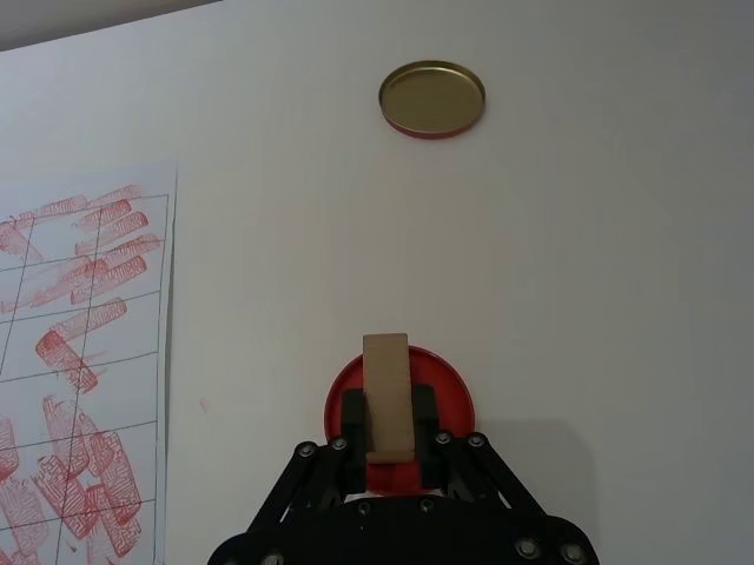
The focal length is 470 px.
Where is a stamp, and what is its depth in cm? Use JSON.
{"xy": [388, 366], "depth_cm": 17.0}
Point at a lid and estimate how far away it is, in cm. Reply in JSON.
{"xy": [432, 99], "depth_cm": 29.2}
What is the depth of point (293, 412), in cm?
20.8
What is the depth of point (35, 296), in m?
0.24
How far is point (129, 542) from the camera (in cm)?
18.7
